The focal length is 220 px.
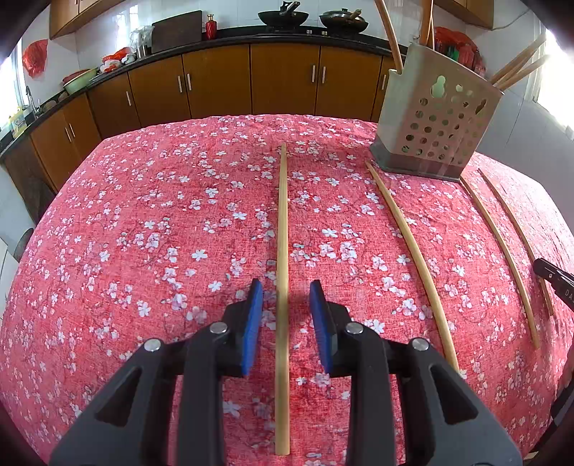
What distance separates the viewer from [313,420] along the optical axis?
0.267 feet

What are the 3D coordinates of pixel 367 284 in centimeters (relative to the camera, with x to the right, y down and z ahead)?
(5.2, 3.2, 13.3)

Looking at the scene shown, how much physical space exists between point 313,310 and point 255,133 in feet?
0.737

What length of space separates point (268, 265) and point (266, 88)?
1.230 m

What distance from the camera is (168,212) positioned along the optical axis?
166 mm

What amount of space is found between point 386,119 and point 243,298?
0.217m

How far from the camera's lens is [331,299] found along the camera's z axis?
0.126m

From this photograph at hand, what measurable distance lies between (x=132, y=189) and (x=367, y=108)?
1.385 metres

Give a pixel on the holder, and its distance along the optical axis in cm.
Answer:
[435,125], 16.4 cm

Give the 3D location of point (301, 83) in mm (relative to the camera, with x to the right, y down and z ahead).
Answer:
(85, -844, 1025)

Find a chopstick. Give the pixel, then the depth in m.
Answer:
[283,229], 0.154 m

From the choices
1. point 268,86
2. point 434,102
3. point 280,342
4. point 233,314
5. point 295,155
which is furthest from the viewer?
point 268,86

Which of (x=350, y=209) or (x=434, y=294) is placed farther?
(x=350, y=209)

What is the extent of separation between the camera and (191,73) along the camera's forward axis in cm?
89.3

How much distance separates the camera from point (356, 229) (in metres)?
0.161

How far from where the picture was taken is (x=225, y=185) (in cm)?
18.9

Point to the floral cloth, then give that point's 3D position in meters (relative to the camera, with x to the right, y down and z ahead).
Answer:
(143,233), at (-0.115, -0.001, 0.150)

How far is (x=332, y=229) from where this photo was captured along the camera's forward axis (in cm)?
16.0

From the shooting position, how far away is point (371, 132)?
271 mm

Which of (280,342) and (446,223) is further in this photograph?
(446,223)
